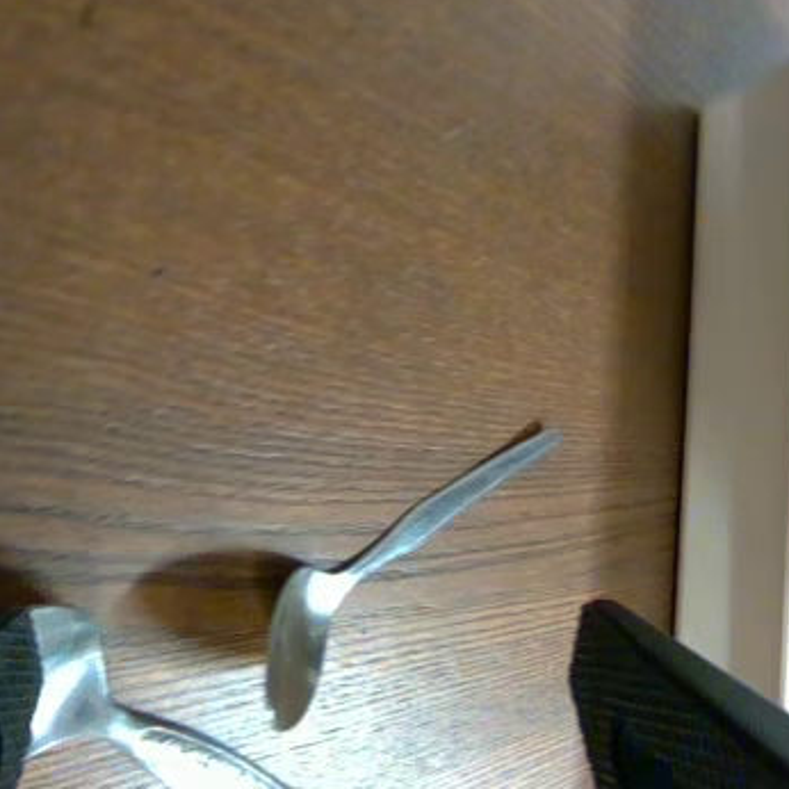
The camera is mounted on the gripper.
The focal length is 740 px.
| TCP approach distance the spoon near column 315, row 591 | 6.0 centimeters |
| TCP lateral offset to the spoon near column 315, row 591 | 0.2 centimeters right |
